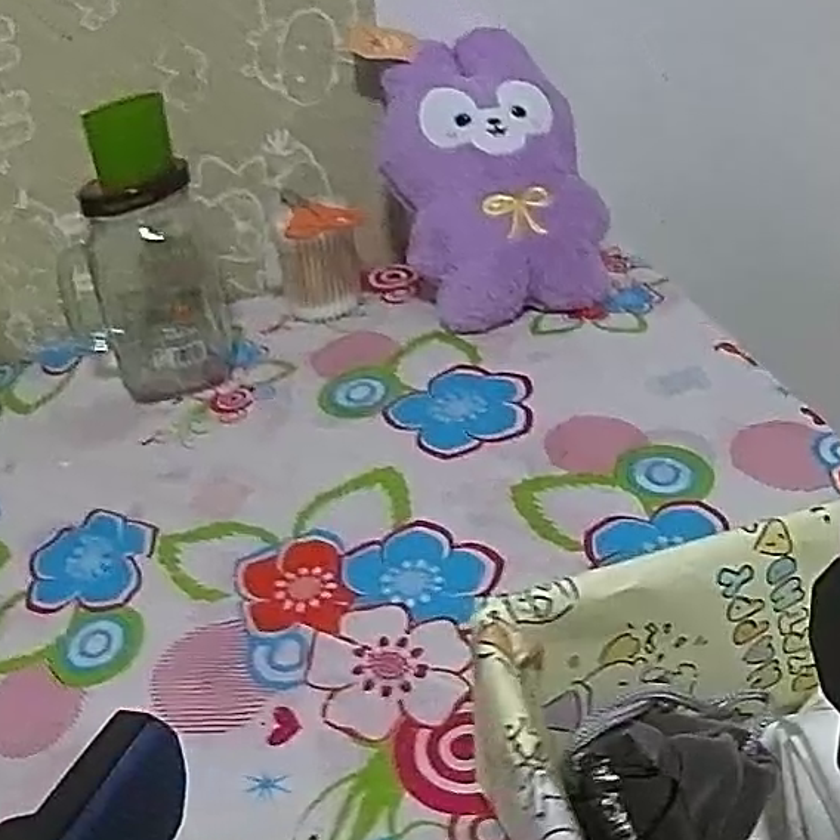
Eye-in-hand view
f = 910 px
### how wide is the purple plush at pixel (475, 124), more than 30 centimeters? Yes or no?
no

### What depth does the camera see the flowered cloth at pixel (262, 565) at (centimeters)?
roughly 40.4 centimeters

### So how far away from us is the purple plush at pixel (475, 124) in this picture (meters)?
roughly 0.564 meters

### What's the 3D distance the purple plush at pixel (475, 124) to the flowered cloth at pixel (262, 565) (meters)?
roughly 0.322 meters

